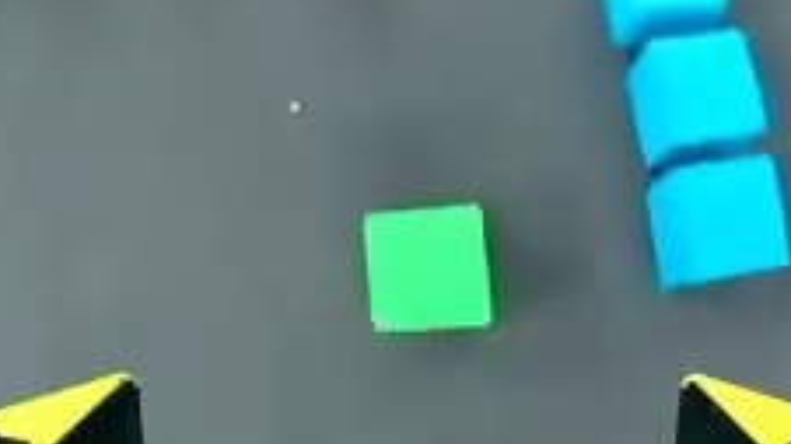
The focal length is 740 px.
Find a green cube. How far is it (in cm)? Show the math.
Position in the image: (425, 256)
Endpoints: (422, 211), (433, 329)
Size in pixels = √((433 - 422)² + (329 - 211)²) = 119 px
Physical size ≈ 3.0 cm
Distance from the camera = focal length × physical size / size in pixels = 740 × 3.0 / 119 = 18.7 cm
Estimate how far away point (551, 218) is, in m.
0.216
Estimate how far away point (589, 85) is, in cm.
22.8
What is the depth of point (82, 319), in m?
0.206
